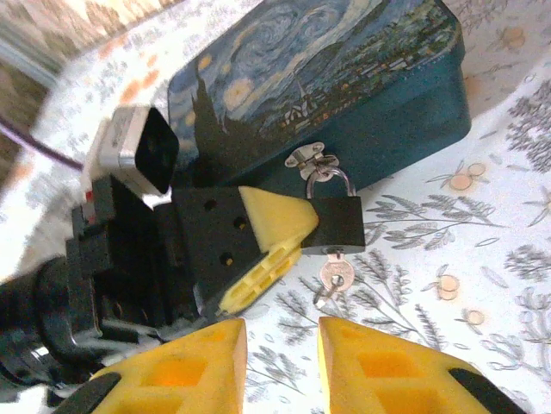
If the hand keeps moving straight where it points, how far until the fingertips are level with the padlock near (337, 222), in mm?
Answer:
75 mm
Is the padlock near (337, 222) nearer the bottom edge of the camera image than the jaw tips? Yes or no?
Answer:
no
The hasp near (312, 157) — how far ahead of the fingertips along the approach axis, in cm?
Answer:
10.5 cm
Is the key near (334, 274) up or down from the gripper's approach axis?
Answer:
down
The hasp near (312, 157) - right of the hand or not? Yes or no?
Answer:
yes
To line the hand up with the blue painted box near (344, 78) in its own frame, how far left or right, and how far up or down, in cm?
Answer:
3.3 cm right, then 5.9 cm up
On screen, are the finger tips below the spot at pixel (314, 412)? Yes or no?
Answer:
no
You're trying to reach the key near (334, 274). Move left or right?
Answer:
right
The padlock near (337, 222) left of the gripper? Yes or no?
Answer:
no
